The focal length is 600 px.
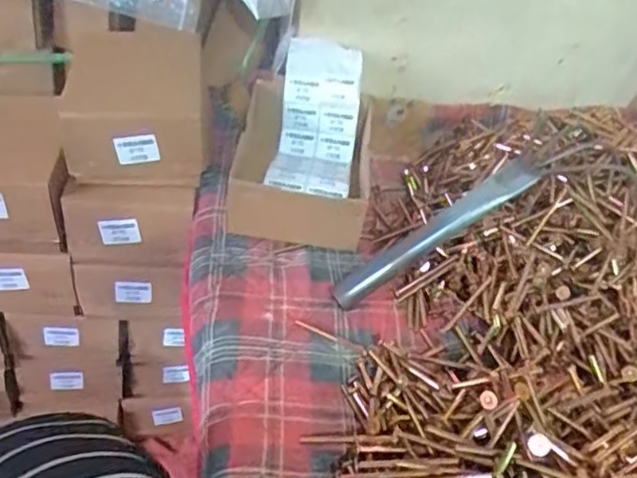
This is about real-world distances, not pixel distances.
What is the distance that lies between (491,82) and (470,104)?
44 mm

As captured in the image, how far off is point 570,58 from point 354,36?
29.9 centimetres

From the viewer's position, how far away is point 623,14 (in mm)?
769

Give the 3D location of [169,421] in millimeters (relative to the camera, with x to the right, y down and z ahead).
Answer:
(-217, 266, 884)

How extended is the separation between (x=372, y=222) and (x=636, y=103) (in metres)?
0.48

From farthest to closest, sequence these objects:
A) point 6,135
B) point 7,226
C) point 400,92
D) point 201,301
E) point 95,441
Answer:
point 400,92
point 6,135
point 7,226
point 201,301
point 95,441

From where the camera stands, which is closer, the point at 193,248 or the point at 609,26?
the point at 193,248

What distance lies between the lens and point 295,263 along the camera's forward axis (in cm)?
59.2

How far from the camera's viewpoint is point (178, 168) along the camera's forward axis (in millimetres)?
617

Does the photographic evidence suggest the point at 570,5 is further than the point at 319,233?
Yes

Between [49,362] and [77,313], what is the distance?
0.342 feet

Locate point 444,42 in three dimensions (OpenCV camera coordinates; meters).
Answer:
(0.158, -0.246, 0.755)

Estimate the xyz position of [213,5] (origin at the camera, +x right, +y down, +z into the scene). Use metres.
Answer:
(-0.143, -0.319, 0.826)

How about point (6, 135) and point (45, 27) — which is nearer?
point (45, 27)

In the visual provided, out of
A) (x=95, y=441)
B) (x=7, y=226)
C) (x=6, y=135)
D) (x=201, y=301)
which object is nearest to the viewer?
(x=95, y=441)

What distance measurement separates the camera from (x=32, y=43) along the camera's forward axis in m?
0.69

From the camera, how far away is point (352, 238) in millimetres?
603

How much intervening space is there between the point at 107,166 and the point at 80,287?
15.6cm

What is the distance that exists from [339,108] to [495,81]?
23.6 cm

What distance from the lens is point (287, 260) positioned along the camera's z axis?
23.34 inches

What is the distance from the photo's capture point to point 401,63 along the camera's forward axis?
0.76 meters

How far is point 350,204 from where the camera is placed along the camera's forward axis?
57.1 centimetres

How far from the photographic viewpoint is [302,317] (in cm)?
54.1
